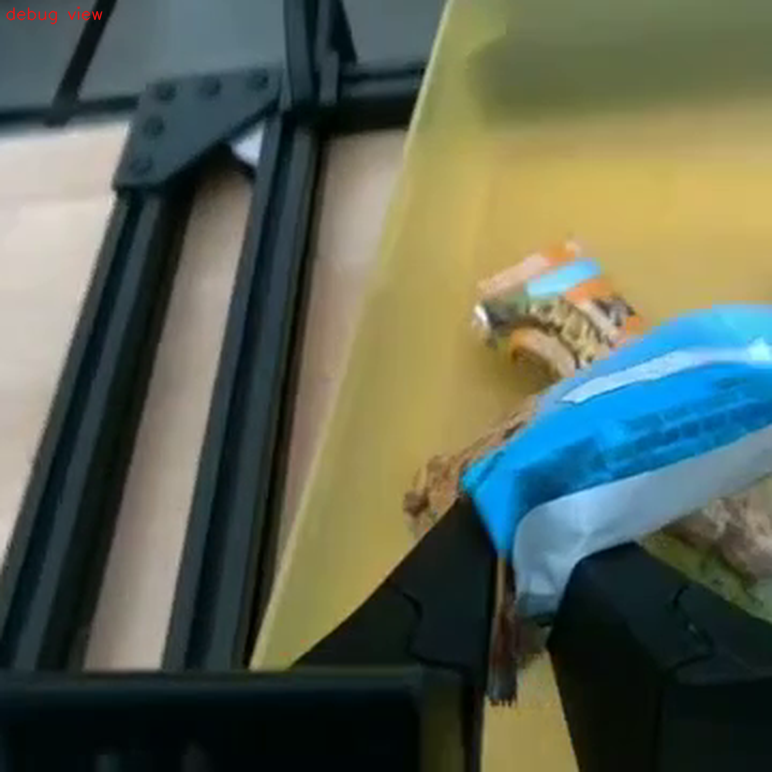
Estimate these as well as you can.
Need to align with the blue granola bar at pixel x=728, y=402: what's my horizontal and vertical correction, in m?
0.029 metres right, then 0.022 metres up.
